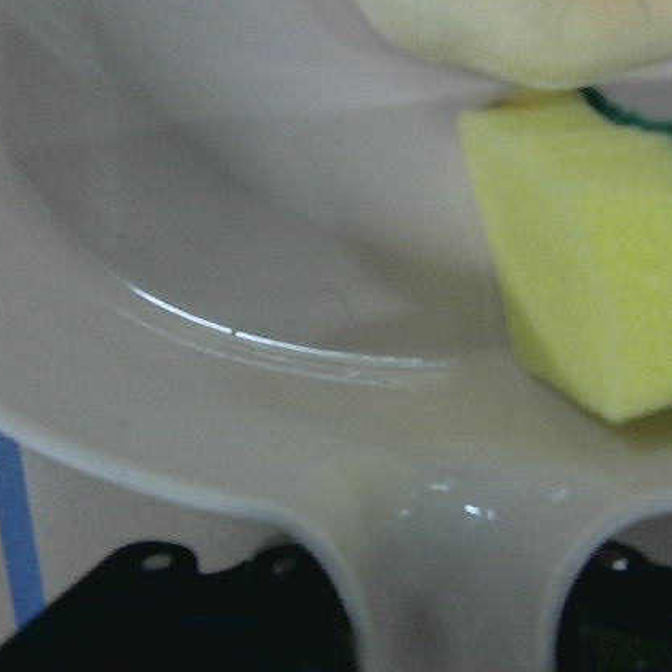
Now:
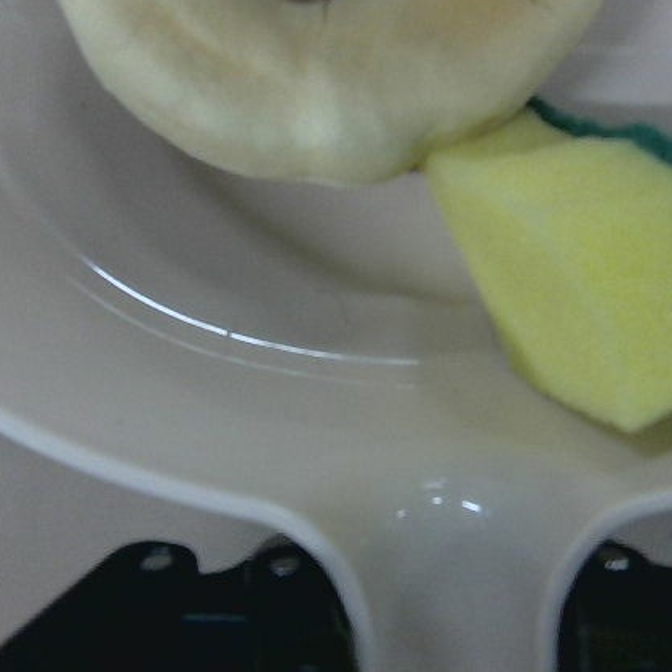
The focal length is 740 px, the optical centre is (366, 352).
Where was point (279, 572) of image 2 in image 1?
on the gripper
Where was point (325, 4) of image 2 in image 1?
out of view
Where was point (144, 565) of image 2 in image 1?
on the gripper
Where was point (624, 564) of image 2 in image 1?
on the gripper
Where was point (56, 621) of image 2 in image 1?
on the gripper
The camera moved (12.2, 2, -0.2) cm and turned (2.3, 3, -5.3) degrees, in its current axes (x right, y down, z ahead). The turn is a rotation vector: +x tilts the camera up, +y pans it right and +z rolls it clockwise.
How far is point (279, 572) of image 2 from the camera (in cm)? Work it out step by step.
Same point in image 1: it moves with the camera, so can't triangulate
Depth by eye ≈ 10.7 cm
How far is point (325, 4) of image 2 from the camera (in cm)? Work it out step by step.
Same point in image 1: out of view, so can't triangulate
Depth by eye ≈ 12.6 cm
